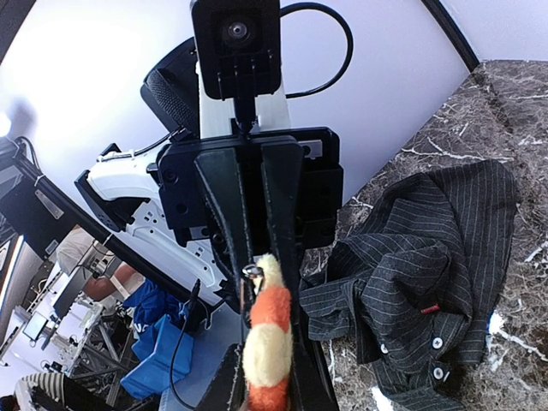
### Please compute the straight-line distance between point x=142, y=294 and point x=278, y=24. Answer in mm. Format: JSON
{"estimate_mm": 882}

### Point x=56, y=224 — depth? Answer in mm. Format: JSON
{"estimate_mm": 741}

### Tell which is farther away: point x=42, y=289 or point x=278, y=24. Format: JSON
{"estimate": "point x=42, y=289"}

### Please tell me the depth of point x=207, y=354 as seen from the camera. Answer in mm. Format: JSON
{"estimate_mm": 665}

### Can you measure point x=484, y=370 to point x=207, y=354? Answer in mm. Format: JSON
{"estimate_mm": 620}

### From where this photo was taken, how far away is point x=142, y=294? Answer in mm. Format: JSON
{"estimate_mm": 818}

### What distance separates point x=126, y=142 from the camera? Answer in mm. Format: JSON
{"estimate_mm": 621}

